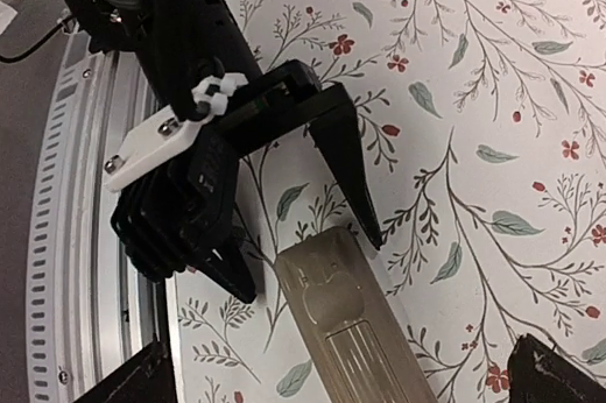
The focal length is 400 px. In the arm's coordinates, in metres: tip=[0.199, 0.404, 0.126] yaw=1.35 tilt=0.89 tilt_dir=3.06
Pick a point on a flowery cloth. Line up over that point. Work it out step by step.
Flowery cloth: at (511, 30)
Going straight down, the gripper lands at: (374, 350)
Error right in the picture ≈ 0.116 m
Error up in the picture ≈ 0.210 m
Picture right, in the arm's axes = (cos(yaw), sin(yaw)) = (cos(1.35), sin(1.35)) = (0.219, 0.976)
Picture up, in the arm's axes = (-sin(yaw), cos(yaw)) = (-0.976, 0.219)
Move = error right × picture right + error up × picture up = 0.116 × (0.219, 0.976) + 0.210 × (-0.976, 0.219) = (-0.180, 0.159) m
New position = tip + move = (0.199, 0.404) + (-0.180, 0.159) = (0.019, 0.563) m
Distance to move = √((-0.180)² + 0.159²) = 0.240 m
Lined up before moving (within 0.02 m)? 0.240 ≥ 0.02, so no
